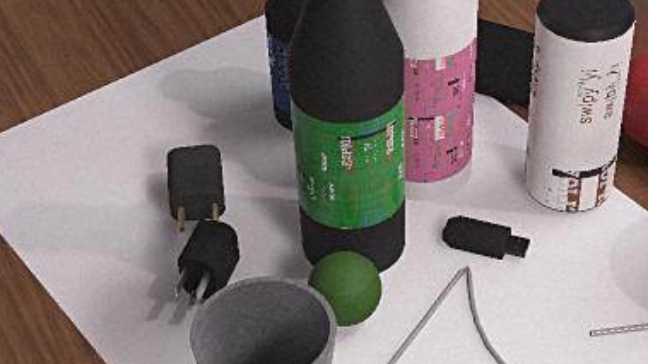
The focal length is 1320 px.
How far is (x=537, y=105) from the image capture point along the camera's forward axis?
73.6 centimetres

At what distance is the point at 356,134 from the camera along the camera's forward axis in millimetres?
674

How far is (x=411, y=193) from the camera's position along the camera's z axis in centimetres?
78.9

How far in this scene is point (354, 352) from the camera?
0.71 metres

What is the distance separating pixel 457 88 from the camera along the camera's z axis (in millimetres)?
739

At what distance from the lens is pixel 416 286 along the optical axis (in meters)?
0.74

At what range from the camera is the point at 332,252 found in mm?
736

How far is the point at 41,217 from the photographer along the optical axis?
2.611ft
